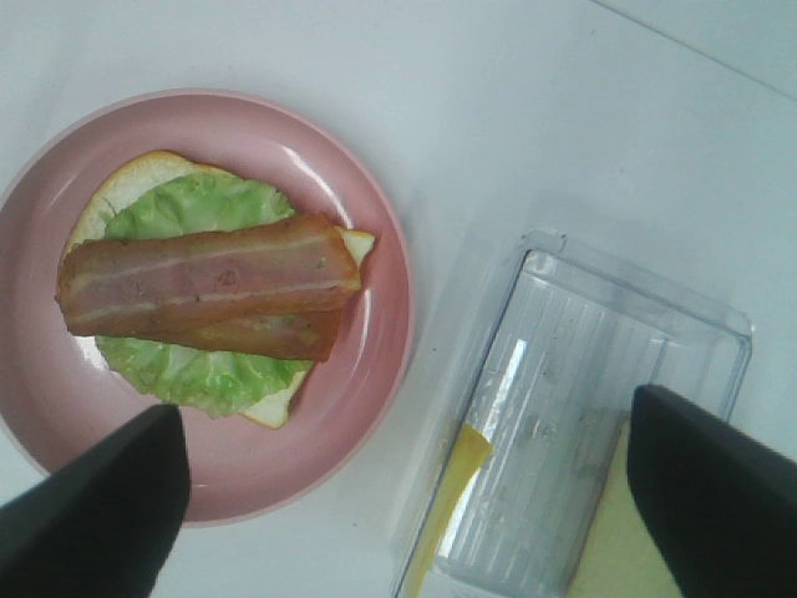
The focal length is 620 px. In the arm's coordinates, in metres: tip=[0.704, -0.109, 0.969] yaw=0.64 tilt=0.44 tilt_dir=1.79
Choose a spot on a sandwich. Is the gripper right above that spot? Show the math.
Sandwich: at (206, 285)
Spot straight below the gripper: (317, 354)
Error right in the picture ≈ -0.051 m
Error up in the picture ≈ 0.033 m
Picture right, in the arm's axes = (cos(yaw), sin(yaw)) = (cos(0.64), sin(0.64)) = (0.802, 0.597)
Picture up, in the arm's axes = (-sin(yaw), cos(yaw)) = (-0.597, 0.802)
Move = error right × picture right + error up × picture up = -0.051 × (0.802, 0.597) + 0.033 × (-0.597, 0.802) = (-0.061, -0.004) m
Target = tip + move = (0.704, -0.109) + (-0.061, -0.004) = (0.643, -0.113) m
Length of the move = √((-0.061)² + (-0.004)²) = 0.061 m
Lined up (within 0.02 m)? 0.061 ≥ 0.02, so no
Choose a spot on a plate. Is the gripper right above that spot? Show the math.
Plate: at (385, 324)
Spot straight below the gripper: (317, 354)
Error right in the picture ≈ 0.037 m
Error up in the picture ≈ 0.013 m
Picture right, in the arm's axes = (cos(yaw), sin(yaw)) = (cos(0.64), sin(0.64)) = (0.802, 0.597)
Picture up, in the arm's axes = (-sin(yaw), cos(yaw)) = (-0.597, 0.802)
Move = error right × picture right + error up × picture up = 0.037 × (0.802, 0.597) + 0.013 × (-0.597, 0.802) = (0.022, 0.033) m
Target = tip + move = (0.704, -0.109) + (0.022, 0.033) = (0.726, -0.076) m
Length of the move = √(0.022² + 0.033²) = 0.040 m
Lined up (within 0.02 m)? 0.040 ≥ 0.02, so no
